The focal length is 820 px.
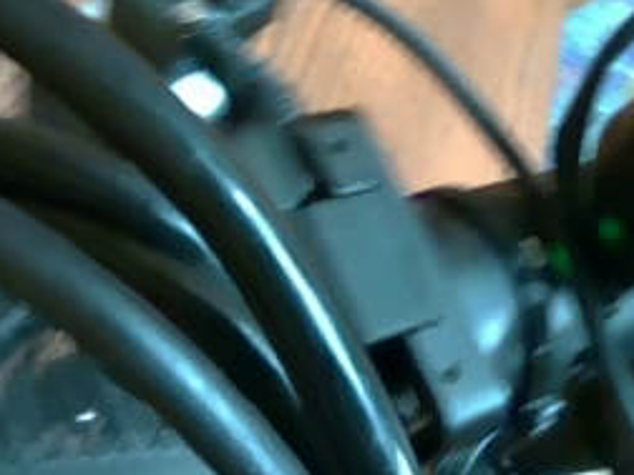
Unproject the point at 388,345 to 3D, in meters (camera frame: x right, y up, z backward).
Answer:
(0.012, -0.018, -0.138)

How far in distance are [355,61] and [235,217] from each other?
0.464m

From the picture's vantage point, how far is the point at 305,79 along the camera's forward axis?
47.3 centimetres

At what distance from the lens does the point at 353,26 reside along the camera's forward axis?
527 mm

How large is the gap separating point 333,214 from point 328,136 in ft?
0.051

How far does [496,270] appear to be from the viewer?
17.0cm

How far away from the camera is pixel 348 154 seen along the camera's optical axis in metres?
0.147

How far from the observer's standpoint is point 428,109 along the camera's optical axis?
56.5cm

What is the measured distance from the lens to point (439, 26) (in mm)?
614

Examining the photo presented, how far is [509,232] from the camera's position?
177mm

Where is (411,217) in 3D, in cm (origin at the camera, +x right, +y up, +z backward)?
(1.7, 0.3, -14.5)

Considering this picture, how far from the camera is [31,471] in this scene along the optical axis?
11.9 cm

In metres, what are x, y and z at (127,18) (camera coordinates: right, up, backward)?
(-0.038, 0.045, -0.180)

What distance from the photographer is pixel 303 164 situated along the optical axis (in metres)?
0.147

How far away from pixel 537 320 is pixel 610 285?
0.074 ft
